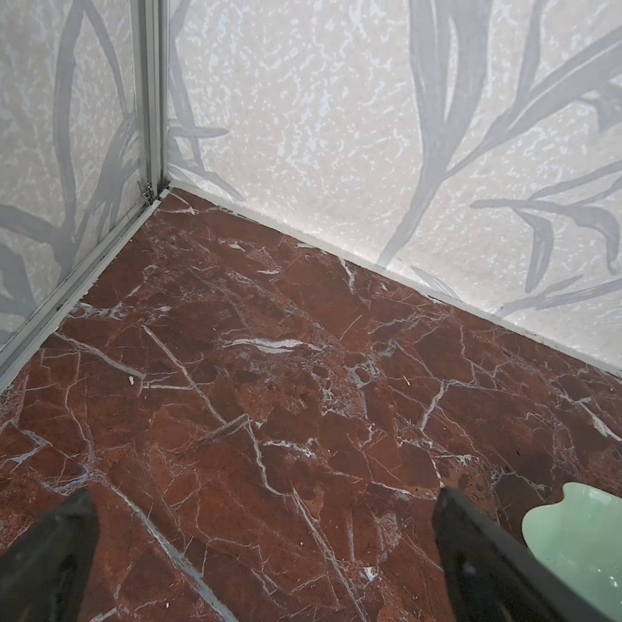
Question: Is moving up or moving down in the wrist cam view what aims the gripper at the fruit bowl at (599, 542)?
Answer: Down.

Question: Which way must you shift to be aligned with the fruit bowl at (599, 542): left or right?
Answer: Right.

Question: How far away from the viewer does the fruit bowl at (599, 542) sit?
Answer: 33.9cm.

